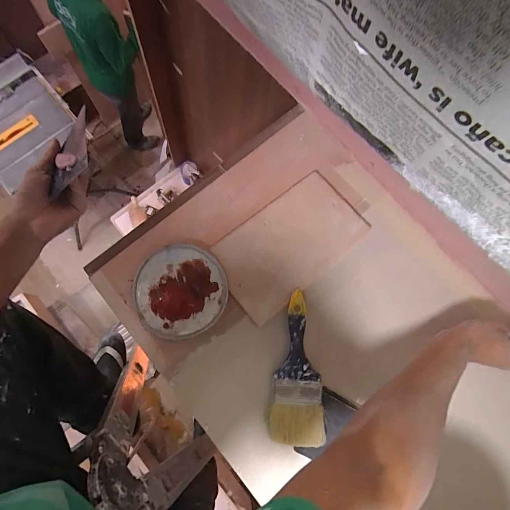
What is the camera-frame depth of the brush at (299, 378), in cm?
48.6
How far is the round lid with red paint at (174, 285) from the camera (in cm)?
50.4
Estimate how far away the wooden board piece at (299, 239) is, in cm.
53.1
